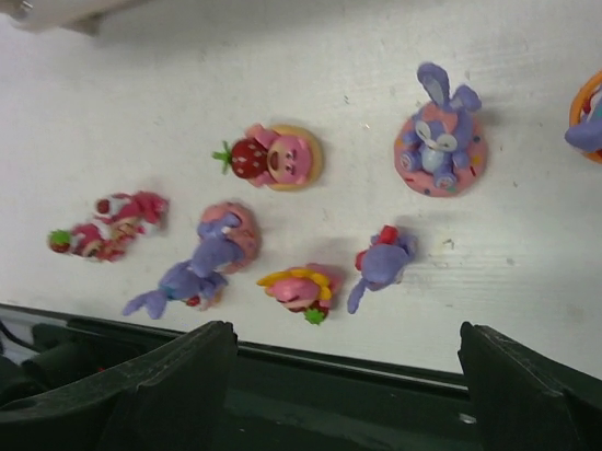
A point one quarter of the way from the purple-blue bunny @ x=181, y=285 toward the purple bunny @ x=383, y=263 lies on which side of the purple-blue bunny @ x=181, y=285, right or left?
right

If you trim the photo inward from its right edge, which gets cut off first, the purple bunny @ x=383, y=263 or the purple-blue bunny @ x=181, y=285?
the purple bunny

